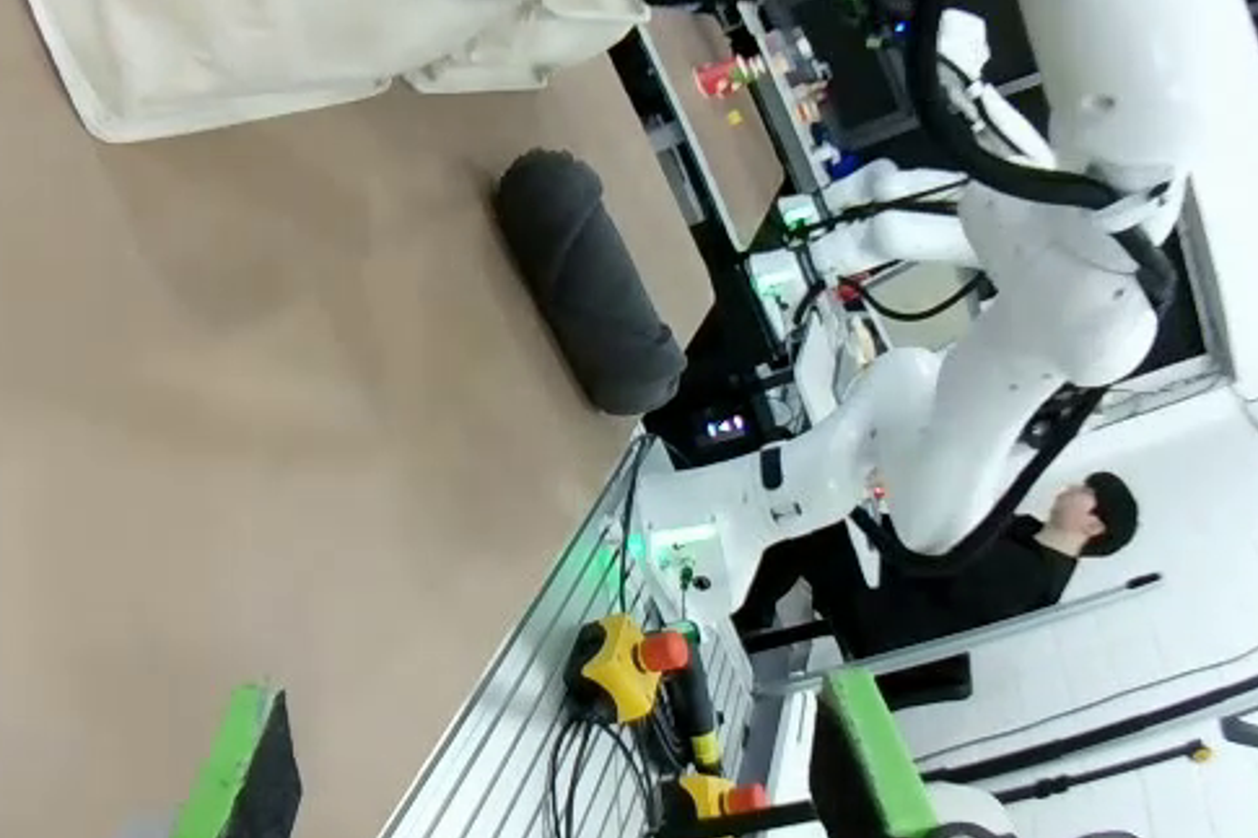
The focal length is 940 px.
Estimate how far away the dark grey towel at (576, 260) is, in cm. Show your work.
Actual size ≈ 20.9 cm
Edges: (526, 157), (648, 409)
Size in the image = sqrt((648 - 526)^2 + (409 - 157)^2) = 280 px
Distance from the camera = focal length * actual size / size in the image = 940 * 20.9 / 280 = 70.2 cm
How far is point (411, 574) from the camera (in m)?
0.473
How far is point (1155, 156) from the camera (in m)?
0.377
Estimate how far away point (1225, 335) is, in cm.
346.3
